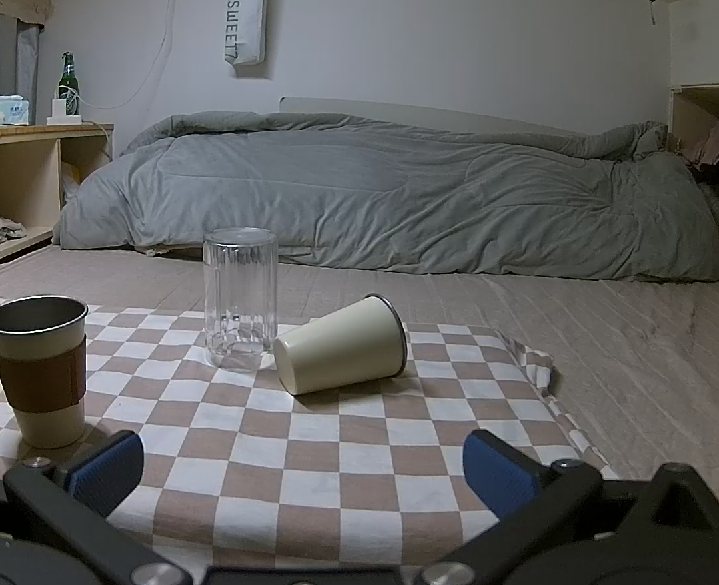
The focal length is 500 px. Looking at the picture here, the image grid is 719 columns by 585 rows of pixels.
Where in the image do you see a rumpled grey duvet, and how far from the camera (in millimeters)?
[397, 195], 1222 millimeters

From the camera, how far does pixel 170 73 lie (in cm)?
140.9

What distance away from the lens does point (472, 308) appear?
0.941m

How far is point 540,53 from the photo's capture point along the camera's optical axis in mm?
1432

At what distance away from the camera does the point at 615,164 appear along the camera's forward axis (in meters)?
1.456

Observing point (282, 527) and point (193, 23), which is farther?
point (193, 23)

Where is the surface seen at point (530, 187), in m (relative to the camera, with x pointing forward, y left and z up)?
(1.288, -0.472, 0.287)

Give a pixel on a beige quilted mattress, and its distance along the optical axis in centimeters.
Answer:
(662, 354), 76.3 centimeters

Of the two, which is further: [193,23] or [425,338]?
[193,23]

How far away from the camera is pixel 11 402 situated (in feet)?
0.969

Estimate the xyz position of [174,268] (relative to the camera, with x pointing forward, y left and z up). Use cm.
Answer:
(106.4, 41.6, 5.6)

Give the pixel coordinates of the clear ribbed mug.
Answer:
(238, 307)

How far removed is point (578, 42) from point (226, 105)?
1.200 metres

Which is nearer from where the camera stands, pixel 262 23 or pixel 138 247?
pixel 138 247

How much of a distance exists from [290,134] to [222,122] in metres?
0.214

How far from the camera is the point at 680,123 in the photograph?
1471 mm

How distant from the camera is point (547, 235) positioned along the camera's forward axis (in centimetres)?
120.9

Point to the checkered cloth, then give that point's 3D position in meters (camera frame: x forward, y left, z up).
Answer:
[296, 448], at (0.361, 0.046, -0.118)

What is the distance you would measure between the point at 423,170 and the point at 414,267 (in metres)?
0.298

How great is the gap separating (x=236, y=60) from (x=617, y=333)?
1.249 meters

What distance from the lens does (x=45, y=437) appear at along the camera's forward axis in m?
0.309
